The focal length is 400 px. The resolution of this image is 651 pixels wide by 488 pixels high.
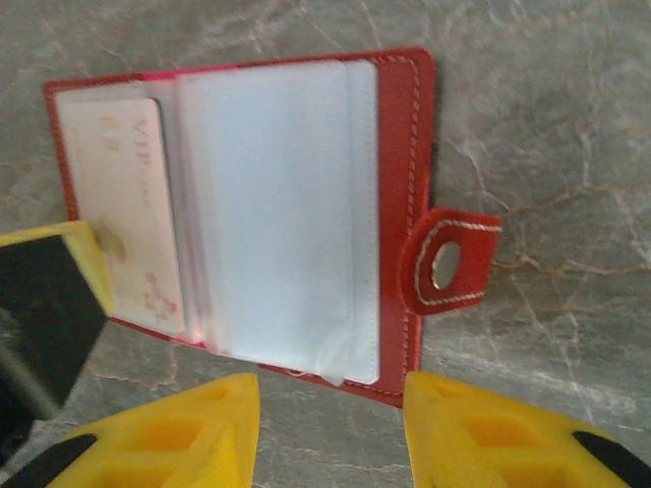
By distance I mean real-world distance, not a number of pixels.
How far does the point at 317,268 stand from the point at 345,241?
0.042 feet

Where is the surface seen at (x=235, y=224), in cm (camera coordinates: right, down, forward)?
(-3.1, -0.5, 13.1)

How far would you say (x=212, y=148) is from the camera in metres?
0.129

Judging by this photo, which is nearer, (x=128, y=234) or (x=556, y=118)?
(x=556, y=118)

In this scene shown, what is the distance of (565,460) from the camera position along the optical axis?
5.7cm

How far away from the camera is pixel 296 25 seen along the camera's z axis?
117 mm

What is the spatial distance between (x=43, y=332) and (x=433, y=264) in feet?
0.392

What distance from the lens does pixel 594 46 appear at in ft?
0.287

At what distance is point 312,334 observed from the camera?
127 millimetres

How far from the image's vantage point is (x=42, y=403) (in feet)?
0.403

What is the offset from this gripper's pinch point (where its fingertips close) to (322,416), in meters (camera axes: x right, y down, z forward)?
(-0.003, 0.029, 0.051)

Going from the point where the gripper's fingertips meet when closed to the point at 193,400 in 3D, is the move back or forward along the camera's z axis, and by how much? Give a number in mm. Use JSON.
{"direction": "back", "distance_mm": 18}

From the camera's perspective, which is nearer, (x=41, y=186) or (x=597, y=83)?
(x=597, y=83)

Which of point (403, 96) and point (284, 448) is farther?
point (284, 448)

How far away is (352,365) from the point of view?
0.126m

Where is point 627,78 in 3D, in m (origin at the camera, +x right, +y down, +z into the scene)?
(0.065, -0.036, 0.086)

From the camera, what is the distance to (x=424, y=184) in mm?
107

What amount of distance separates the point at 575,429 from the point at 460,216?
0.041 metres

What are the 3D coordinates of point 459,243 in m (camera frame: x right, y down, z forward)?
(0.026, 0.001, 0.081)

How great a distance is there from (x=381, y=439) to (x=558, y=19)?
0.131m

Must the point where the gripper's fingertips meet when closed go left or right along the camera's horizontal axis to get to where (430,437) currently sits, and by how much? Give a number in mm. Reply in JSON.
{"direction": "right", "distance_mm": 18}

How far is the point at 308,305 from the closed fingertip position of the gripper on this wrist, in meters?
0.036

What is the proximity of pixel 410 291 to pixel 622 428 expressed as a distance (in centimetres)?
7.6

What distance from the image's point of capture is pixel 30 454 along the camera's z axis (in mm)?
260

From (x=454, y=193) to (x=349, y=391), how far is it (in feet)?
0.249

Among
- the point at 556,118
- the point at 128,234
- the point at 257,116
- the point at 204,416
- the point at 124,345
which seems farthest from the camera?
the point at 124,345

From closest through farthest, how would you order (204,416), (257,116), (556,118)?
(204,416) < (556,118) < (257,116)
